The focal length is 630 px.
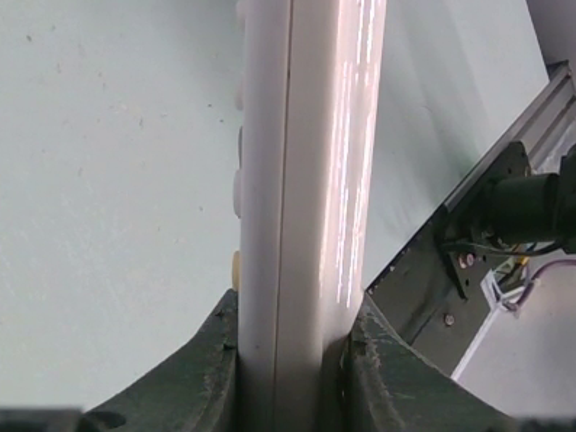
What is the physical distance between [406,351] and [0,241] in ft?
0.737

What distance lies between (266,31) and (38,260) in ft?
0.764

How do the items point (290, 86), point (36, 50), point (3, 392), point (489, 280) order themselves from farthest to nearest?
1. point (489, 280)
2. point (36, 50)
3. point (3, 392)
4. point (290, 86)

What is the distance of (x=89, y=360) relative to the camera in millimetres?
298

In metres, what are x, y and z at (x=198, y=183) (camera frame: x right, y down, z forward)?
(-0.050, -0.018, 0.354)

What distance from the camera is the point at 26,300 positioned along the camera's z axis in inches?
11.02

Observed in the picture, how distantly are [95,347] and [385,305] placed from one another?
23.3cm

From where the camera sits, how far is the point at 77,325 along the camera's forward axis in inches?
11.64

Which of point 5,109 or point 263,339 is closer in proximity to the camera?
point 263,339

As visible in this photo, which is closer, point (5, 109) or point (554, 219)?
point (5, 109)

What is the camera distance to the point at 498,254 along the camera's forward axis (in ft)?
1.867

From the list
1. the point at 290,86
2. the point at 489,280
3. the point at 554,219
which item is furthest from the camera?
the point at 489,280

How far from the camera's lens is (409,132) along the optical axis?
0.515 metres

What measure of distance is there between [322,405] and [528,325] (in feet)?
1.962

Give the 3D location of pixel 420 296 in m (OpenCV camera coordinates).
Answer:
(0.106, 0.065, 0.499)

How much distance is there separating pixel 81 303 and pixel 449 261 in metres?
0.329

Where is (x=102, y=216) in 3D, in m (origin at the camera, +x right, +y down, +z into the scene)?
(-0.091, 0.000, 0.310)

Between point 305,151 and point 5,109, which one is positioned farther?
point 5,109

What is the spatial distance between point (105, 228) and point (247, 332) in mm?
227

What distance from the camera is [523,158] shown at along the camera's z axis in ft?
2.123

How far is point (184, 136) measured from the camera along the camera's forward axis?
13.78 inches

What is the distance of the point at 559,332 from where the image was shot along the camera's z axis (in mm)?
697

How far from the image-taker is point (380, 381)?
89 millimetres
